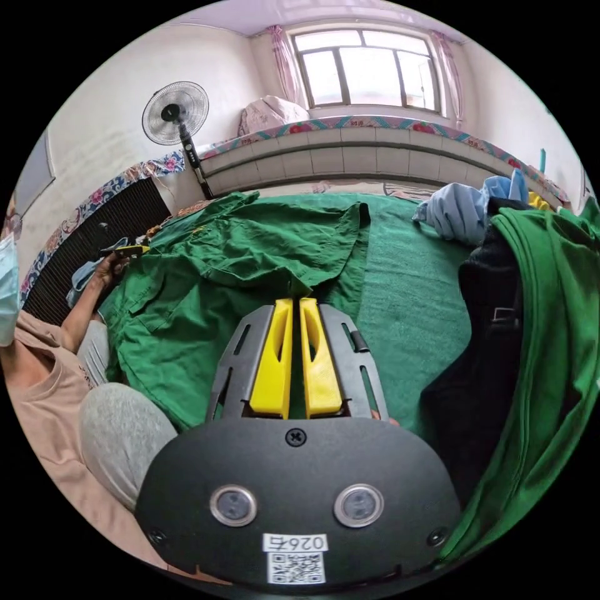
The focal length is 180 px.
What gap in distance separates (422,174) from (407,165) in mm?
152

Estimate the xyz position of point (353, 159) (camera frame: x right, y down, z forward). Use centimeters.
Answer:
(41.3, -117.2, 109.7)

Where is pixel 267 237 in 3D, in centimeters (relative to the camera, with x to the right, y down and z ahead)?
(-10.1, -19.7, 48.7)

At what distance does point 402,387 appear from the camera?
0.21 metres

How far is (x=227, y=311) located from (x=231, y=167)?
1.83m

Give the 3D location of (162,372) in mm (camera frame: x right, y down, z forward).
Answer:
(-293, 141, 282)

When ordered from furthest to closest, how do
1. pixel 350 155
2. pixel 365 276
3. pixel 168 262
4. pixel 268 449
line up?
pixel 350 155
pixel 168 262
pixel 365 276
pixel 268 449

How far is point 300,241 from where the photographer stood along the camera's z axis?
42.7cm

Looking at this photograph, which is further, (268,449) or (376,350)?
(376,350)

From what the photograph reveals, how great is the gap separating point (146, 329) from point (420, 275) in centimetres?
69.9

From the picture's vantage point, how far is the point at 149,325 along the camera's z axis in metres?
0.38

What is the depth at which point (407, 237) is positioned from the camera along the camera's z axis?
1.343 feet

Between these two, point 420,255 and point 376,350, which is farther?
point 420,255

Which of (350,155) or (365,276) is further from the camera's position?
(350,155)

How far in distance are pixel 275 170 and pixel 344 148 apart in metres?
0.66

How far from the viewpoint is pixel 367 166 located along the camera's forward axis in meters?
1.11

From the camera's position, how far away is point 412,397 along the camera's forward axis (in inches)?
7.87

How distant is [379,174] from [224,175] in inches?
60.51

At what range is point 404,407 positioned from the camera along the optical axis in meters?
0.20

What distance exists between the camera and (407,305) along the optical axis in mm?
288

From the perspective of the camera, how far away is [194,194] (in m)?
1.48

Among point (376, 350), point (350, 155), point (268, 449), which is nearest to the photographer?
point (268, 449)

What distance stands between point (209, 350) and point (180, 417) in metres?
0.14
